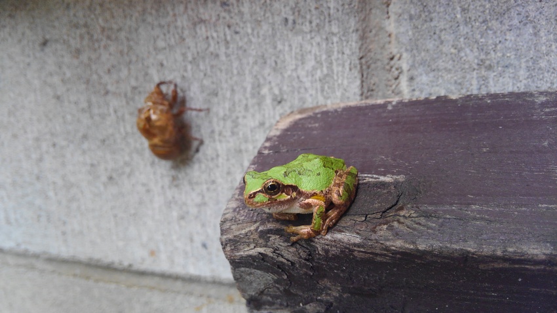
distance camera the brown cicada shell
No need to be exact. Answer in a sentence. The depth is 21 centimetres.
